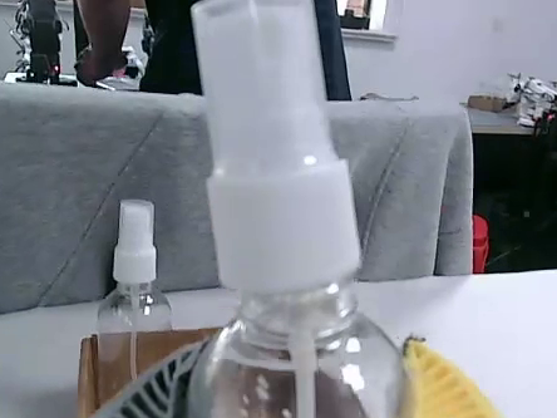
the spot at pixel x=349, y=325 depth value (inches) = 5
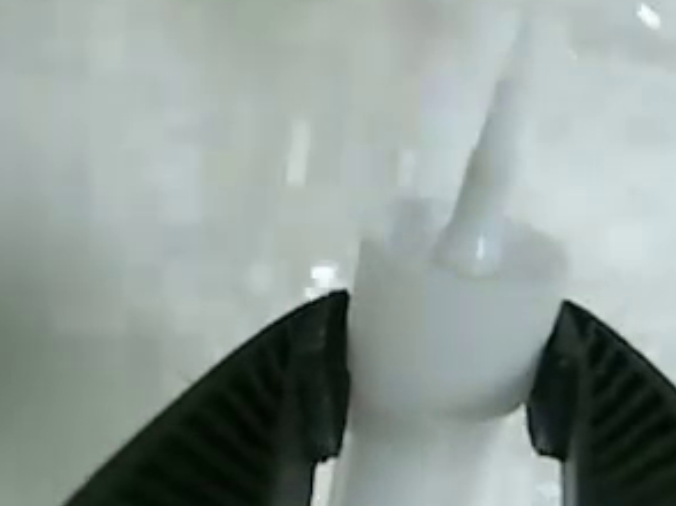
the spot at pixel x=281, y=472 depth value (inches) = 4
